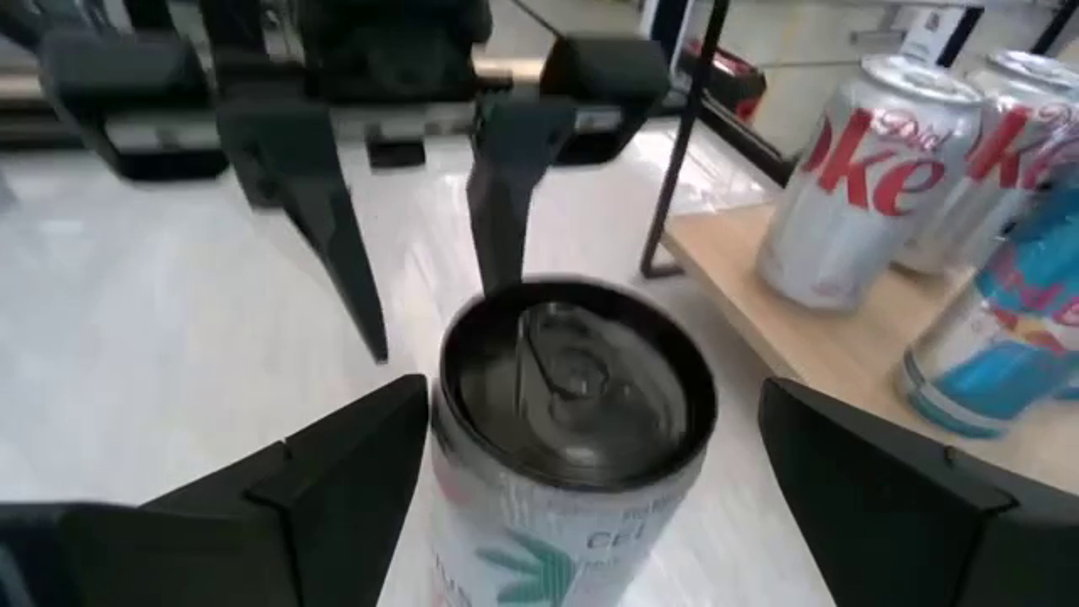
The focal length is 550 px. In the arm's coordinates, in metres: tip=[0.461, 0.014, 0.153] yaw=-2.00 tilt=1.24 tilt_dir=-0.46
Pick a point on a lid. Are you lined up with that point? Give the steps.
Lid: pixel (912, 76)
Where the gripper would land, going straight down: (600, 399)
Gap right in the picture ~ 0.154 m
Gap up in the picture ~ 0.184 m
Picture right, in the arm's axes = (cos(yaw), sin(yaw)) = (cos(-2.00), sin(-2.00)) = (-0.416, -0.909)
Picture up, in the arm's axes = (-sin(yaw), cos(yaw)) = (0.909, -0.416)
Move = gap right * picture right + gap up * picture up = 0.154 * (-0.416, -0.909) + 0.184 * (0.909, -0.416) = (0.103, -0.217) m
Goal = tip + move = (0.461, 0.014) + (0.103, -0.217) = (0.564, -0.203) m
Length of the move = sqrt(0.103**2 + (-0.217)**2) = 0.240 m
Lined up (within 0.02 m)? 0.240 >= 0.02, so no
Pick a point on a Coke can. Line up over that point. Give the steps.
Coke can: pixel (1029, 83)
Where the gripper would land, going straight down: (600, 399)
Gap right in the picture ~ 0.236 m
Gap up in the picture ~ 0.215 m
Picture right, in the arm's axes = (cos(yaw), sin(yaw)) = (cos(-2.00), sin(-2.00)) = (-0.416, -0.909)
Picture up, in the arm's axes = (-sin(yaw), cos(yaw)) = (0.909, -0.416)
Move = gap right * picture right + gap up * picture up = 0.236 * (-0.416, -0.909) + 0.215 * (0.909, -0.416) = (0.097, -0.304) m
Goal = tip + move = (0.461, 0.014) + (0.097, -0.304) = (0.558, -0.290) m
Length of the move = sqrt(0.097**2 + (-0.304)**2) = 0.319 m
Lined up before the move (within 0.02 m)? 0.319 >= 0.02, so no
